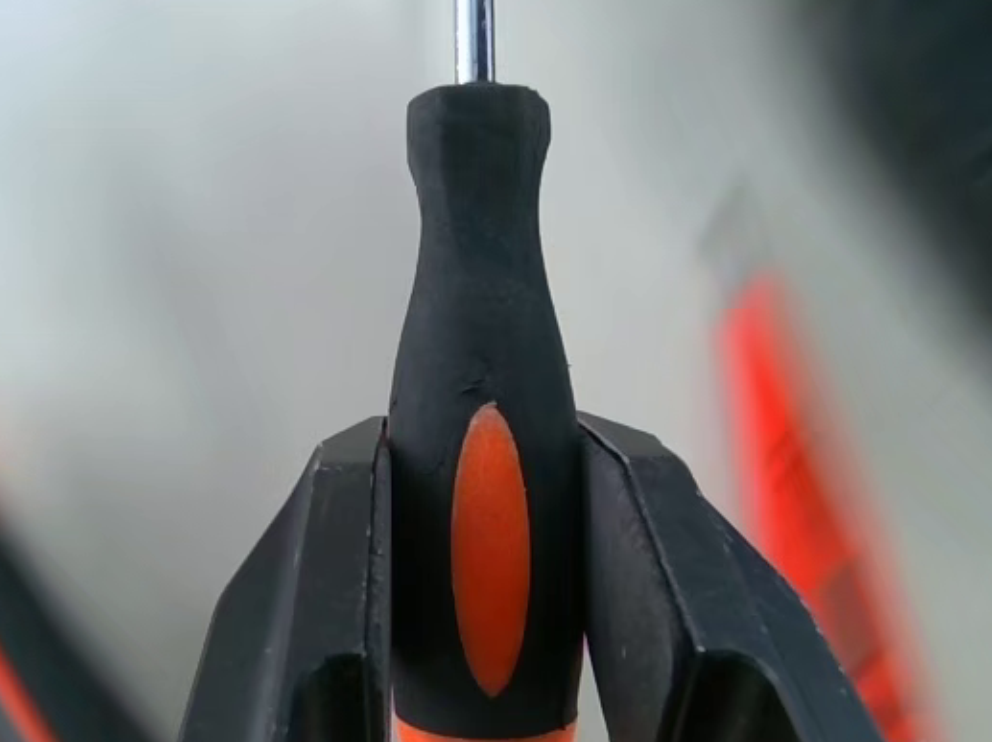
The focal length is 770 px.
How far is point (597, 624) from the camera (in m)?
0.078
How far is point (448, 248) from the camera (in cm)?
8.2
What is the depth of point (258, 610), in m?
0.063
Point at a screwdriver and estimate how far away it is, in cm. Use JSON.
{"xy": [482, 440], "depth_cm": 7.8}
